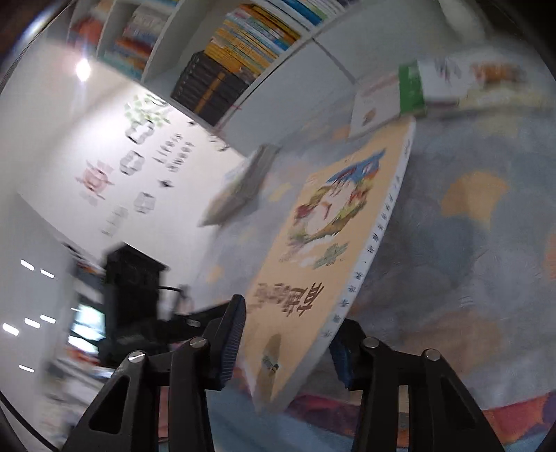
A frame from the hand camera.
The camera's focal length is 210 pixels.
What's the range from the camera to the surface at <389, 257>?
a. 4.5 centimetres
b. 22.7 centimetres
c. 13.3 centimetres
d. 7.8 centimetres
c
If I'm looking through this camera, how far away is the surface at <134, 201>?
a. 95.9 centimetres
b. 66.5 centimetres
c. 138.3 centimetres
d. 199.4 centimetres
c
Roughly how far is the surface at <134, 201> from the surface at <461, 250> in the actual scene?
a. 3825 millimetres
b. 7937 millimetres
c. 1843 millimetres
c
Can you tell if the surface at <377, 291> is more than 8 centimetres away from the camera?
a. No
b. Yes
b
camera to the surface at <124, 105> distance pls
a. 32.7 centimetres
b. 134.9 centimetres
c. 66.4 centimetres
b
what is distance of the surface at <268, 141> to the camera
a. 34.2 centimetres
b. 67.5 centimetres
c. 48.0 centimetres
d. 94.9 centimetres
b
